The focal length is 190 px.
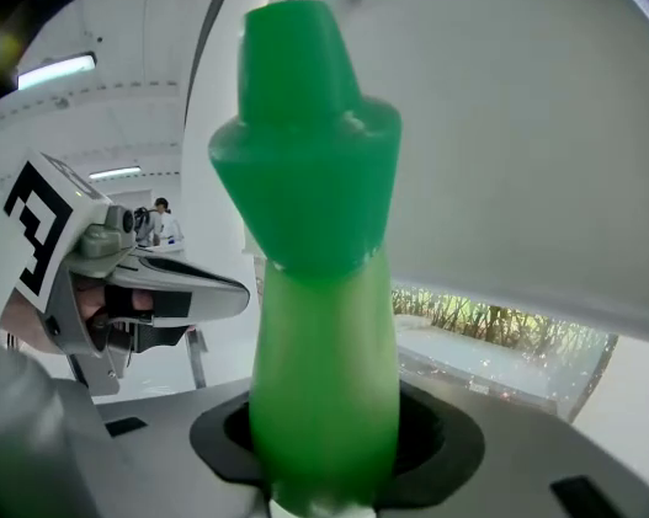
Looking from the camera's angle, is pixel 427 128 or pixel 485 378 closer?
pixel 427 128

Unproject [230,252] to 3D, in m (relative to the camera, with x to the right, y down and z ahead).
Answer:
(-0.314, -0.024, 0.596)

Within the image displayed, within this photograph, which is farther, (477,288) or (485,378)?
(485,378)

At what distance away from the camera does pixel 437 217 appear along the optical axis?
0.135 m

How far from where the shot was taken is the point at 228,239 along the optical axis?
23.14 inches

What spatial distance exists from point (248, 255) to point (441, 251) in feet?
1.997

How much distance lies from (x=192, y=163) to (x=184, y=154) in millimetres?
41

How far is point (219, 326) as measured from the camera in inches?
22.84

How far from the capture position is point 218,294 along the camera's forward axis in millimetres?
123

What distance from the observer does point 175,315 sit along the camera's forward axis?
9.9cm

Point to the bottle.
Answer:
(314, 271)

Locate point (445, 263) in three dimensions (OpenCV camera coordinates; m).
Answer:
(0.097, 0.002, 0.133)

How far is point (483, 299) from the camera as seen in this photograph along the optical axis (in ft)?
0.363

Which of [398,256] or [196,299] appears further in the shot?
[398,256]

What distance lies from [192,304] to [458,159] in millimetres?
217

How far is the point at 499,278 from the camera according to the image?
10.1cm

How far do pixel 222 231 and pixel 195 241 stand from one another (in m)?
0.092

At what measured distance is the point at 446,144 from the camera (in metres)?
0.122
